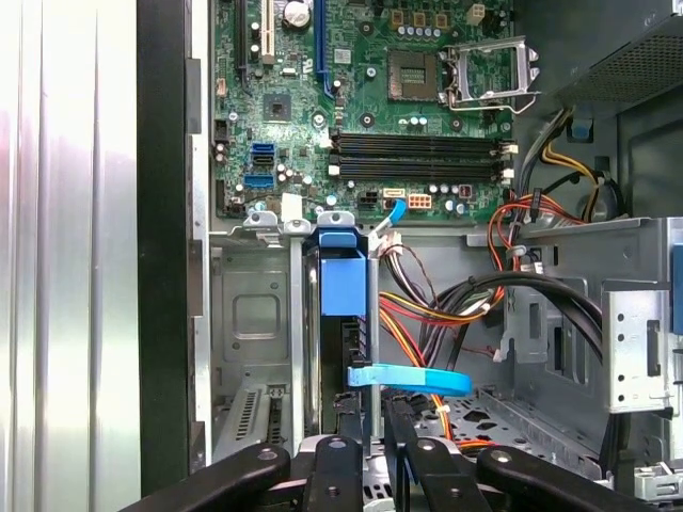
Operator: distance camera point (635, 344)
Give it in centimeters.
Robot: 21.0cm
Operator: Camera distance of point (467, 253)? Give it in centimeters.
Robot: 36.4cm
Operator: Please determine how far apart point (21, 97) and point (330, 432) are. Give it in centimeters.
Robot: 34.5cm
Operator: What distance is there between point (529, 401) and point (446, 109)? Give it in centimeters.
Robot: 24.9cm
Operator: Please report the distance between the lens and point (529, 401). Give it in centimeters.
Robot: 33.9cm
